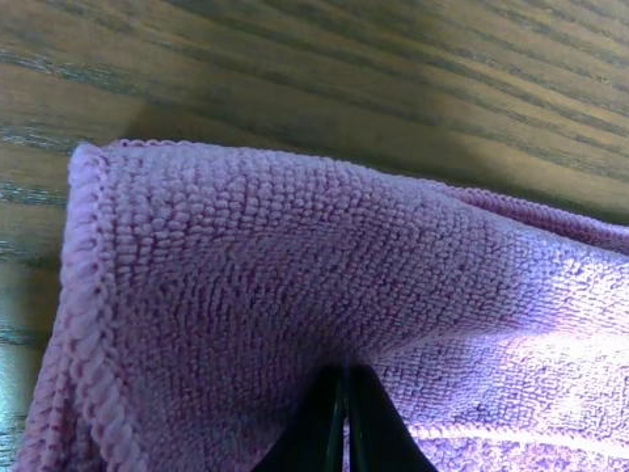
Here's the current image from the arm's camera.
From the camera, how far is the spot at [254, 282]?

81 millimetres or so.

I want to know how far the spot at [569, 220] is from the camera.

About 120 millimetres.

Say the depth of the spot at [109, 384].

71 millimetres.

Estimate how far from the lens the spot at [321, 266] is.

About 83 millimetres.

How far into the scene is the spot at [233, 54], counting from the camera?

88 millimetres, roughly.

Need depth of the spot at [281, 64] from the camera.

Roughly 91 millimetres from the viewpoint.

